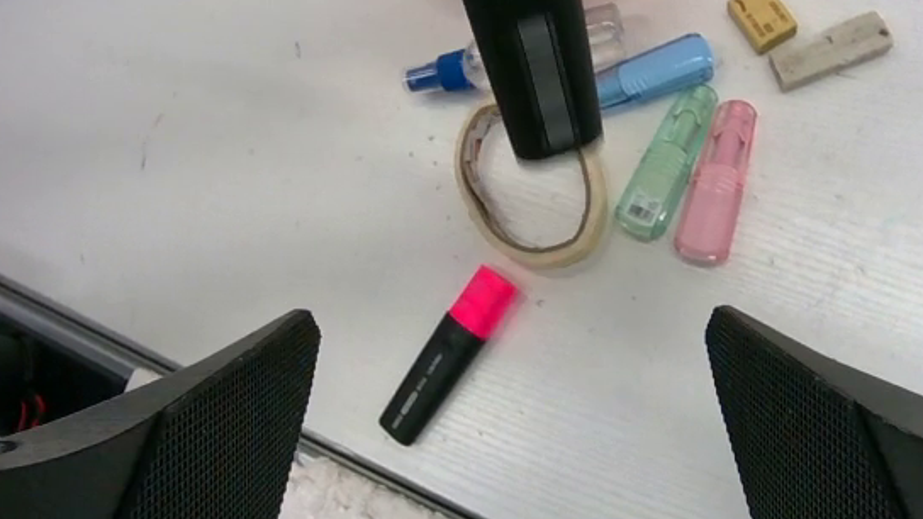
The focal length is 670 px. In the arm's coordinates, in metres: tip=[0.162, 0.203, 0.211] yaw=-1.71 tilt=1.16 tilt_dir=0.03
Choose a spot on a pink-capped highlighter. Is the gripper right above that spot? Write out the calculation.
Pink-capped highlighter: at (450, 355)
Where the gripper would land: (656, 362)
Gap right in the picture ≈ -0.106 m
Gap up in the picture ≈ 0.004 m
Picture right, in the arm's axes = (cos(yaw), sin(yaw)) = (cos(-1.71), sin(-1.71)) = (-0.139, -0.990)
Picture up, in the arm's axes = (-sin(yaw), cos(yaw)) = (0.990, -0.139)
Move = gap right × picture right + gap up × picture up = -0.106 × (-0.139, -0.990) + 0.004 × (0.990, -0.139) = (0.019, 0.104) m
New position = tip + move = (0.162, 0.203) + (0.019, 0.104) = (0.181, 0.307) m
Distance to move = √(0.019² + 0.104²) = 0.106 m
Lined up (within 0.02 m)? 0.106 ≥ 0.02, so no
